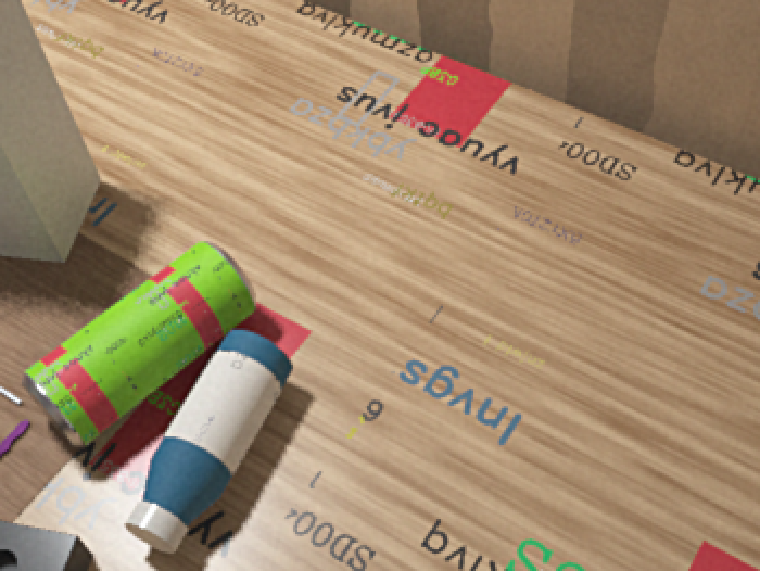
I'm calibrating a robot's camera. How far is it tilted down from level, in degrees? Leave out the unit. 54
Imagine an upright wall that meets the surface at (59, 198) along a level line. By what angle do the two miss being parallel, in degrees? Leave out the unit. 0
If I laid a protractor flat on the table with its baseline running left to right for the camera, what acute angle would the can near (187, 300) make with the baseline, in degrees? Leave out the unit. 44
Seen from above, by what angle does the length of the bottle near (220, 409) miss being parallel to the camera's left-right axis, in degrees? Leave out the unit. 65
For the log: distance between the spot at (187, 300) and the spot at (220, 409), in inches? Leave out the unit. 2.8
